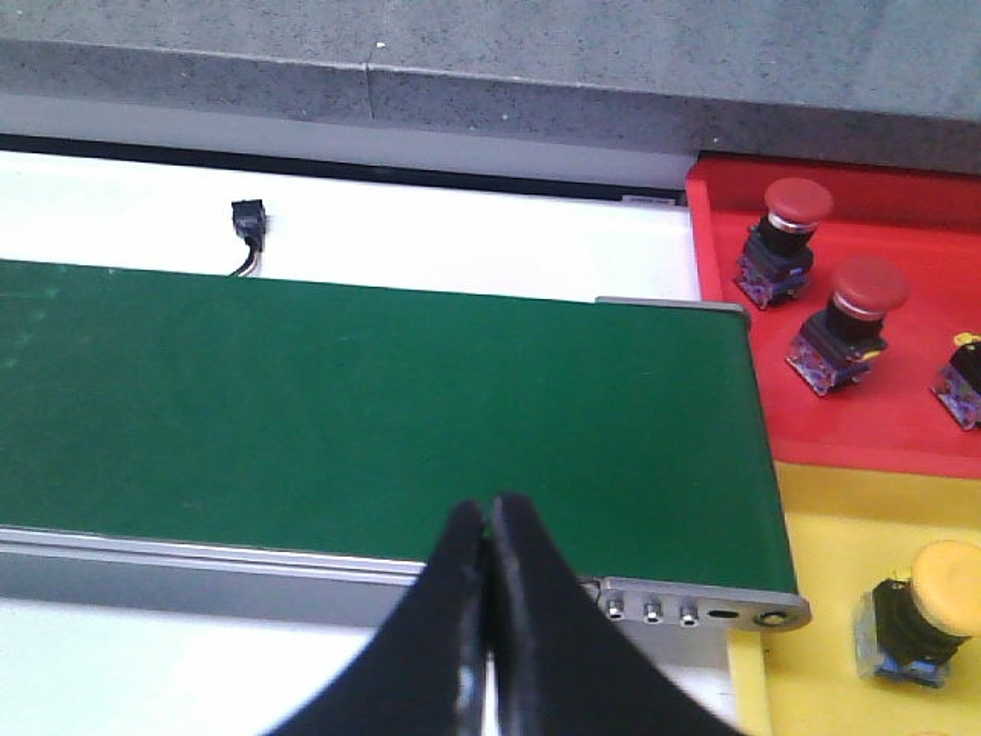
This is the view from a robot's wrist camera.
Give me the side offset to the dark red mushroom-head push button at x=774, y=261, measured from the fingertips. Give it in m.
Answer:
0.168 to the right
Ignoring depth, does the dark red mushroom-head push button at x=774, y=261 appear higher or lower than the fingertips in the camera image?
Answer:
Higher.
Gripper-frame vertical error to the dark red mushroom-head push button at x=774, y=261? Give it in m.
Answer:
0.039 down
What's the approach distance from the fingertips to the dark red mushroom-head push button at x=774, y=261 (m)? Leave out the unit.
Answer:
0.347
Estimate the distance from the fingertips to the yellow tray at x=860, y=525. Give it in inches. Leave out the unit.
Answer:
12.9
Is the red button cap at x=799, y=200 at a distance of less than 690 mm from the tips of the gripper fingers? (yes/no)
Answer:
Yes.
